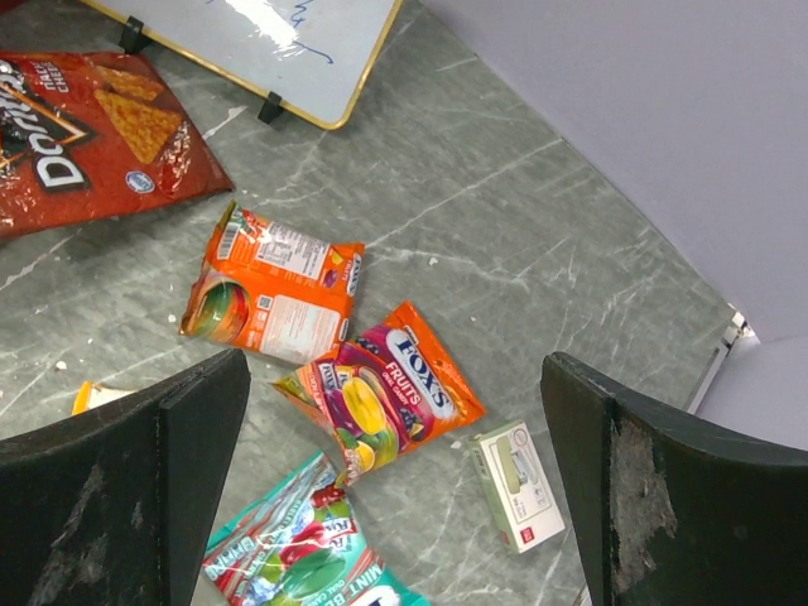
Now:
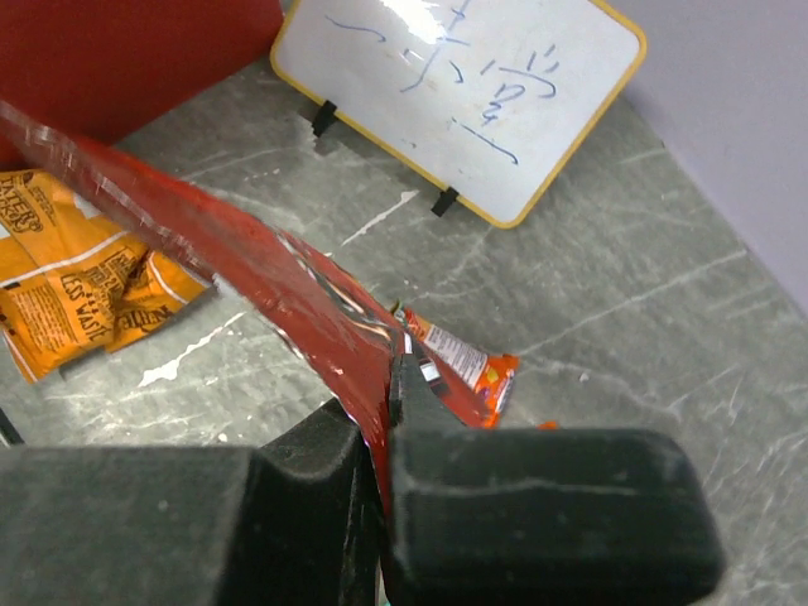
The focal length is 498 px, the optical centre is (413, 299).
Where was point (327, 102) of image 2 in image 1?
[131, 19]
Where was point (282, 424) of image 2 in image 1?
[128, 343]
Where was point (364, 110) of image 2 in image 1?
[173, 26]
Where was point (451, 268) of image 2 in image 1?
[288, 174]
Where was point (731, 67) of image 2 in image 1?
out of view
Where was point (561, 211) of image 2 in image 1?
[389, 116]
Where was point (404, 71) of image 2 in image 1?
out of view
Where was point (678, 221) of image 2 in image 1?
[498, 117]
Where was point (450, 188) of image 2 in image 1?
[271, 93]
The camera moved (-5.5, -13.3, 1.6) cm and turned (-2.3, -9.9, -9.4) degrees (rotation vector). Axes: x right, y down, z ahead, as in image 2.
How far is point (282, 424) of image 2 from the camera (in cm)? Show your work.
Match in image 1: (128, 343)
Lens distortion: small
Without the rotation = (128, 343) rotated by (2.3, 9.9, 9.4) degrees = (231, 284)
Parallax in y = 284 - 424 = -140 px
Pixels from centre = 284 - 299 = -15 px
Depth = (focal length · move down - pixels from centre · move ahead) / parallax = (498 · (-13.3) - (-15) · 1.6) / (-140) = (-6623.4 - (-24)) / (-140) = -6599.4 / (-140) = 47.1 cm
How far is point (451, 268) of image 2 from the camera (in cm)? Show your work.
Match in image 1: (288, 174)
Lens distortion: small
Without the rotation = (288, 174) rotated by (2.3, 9.9, 9.4) degrees = (398, 144)
Parallax in y = 144 - 268 = -124 px
Pixels from centre = 144 - 299 = -155 px
Depth = (focal length · move down - pixels from centre · move ahead) / parallax = (498 · (-13.3) - (-155) · 1.6) / (-124) = (-6623.4 - (-248)) / (-124) = -6375.4 / (-124) = 51.4 cm
